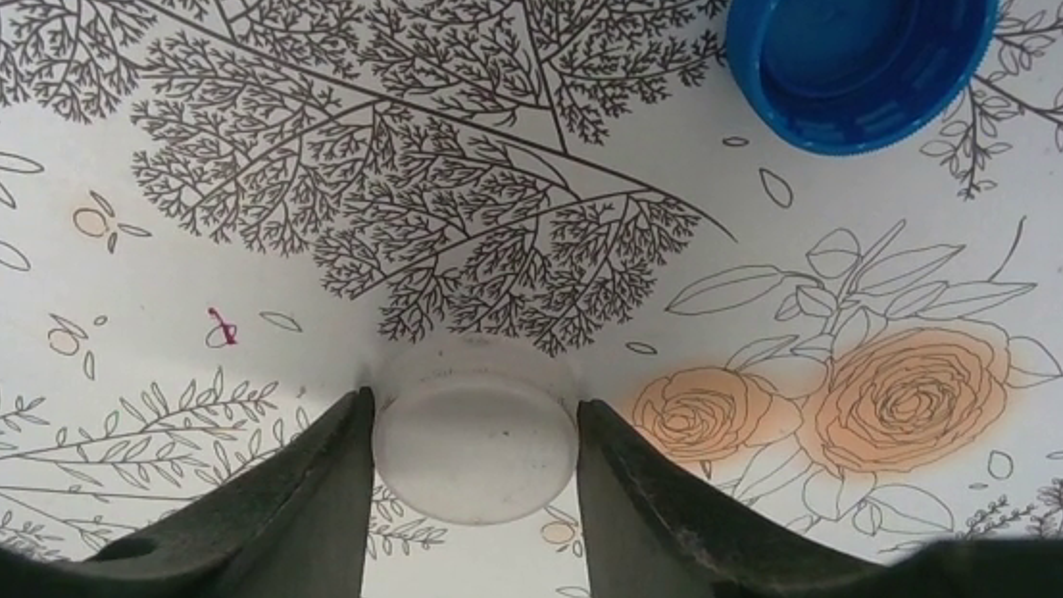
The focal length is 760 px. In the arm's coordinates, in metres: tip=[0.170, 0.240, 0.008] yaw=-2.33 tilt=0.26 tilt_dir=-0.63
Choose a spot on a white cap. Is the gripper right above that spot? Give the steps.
White cap: pixel (475, 454)
Going straight down, the gripper lands at: (475, 411)
Gap right in the picture ≈ 0.001 m
Gap up in the picture ≈ -0.003 m
Picture right, in the arm's axes = (cos(yaw), sin(yaw)) = (cos(-2.33), sin(-2.33)) = (-0.688, -0.725)
Picture up, in the arm's axes = (-sin(yaw), cos(yaw)) = (0.725, -0.688)
Move = gap right × picture right + gap up × picture up = 0.001 × (-0.688, -0.725) + (-0.003) × (0.725, -0.688) = (-0.003, 0.001) m
Target = tip + move = (0.170, 0.240) + (-0.003, 0.001) = (0.167, 0.241) m
Distance to move = √((-0.003)² + 0.001²) = 0.003 m
Lined up (within 0.02 m)? 0.003 < 0.02, so yes
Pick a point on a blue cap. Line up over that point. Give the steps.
Blue cap: pixel (864, 24)
Going straight down, the gripper lands at: (475, 411)
Gap right in the picture ≈ 0.055 m
Gap up in the picture ≈ 0.074 m
Picture right, in the arm's axes = (cos(yaw), sin(yaw)) = (cos(-2.33), sin(-2.33)) = (-0.688, -0.725)
Picture up, in the arm's axes = (-sin(yaw), cos(yaw)) = (0.725, -0.688)
Move = gap right × picture right + gap up × picture up = 0.055 × (-0.688, -0.725) + 0.074 × (0.725, -0.688) = (0.016, -0.091) m
Target = tip + move = (0.170, 0.240) + (0.016, -0.091) = (0.186, 0.149) m
Distance to move = √(0.016² + (-0.091)²) = 0.092 m
Already lined up (within 0.02 m)? 0.092 ≥ 0.02, so no
